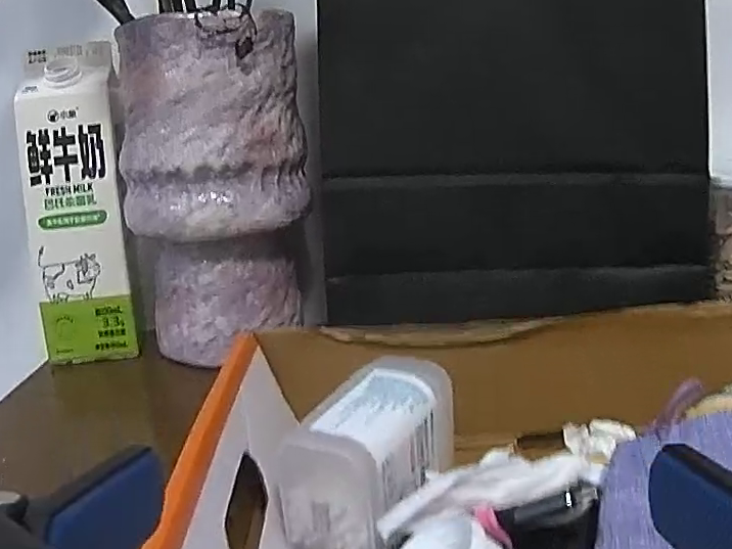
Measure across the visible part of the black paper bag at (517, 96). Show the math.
Real span ≈ 24.9 cm
Edges: (319, 101), (706, 92)
Span in pixels = sqrt((706 - 319)^2 + (101 - 92)^2) = 387 px
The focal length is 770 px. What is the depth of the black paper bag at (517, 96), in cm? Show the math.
Depth = focal length * real span / span in pixels = 770 * 24.9 / 387 = 49.5 cm
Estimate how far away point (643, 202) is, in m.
0.48
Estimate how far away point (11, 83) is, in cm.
58.4
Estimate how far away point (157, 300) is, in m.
0.53
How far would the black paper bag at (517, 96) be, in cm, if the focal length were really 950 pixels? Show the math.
Depth = focal length * real span / span in pixels = 950 * 24.9 / 387 = 61.1 cm
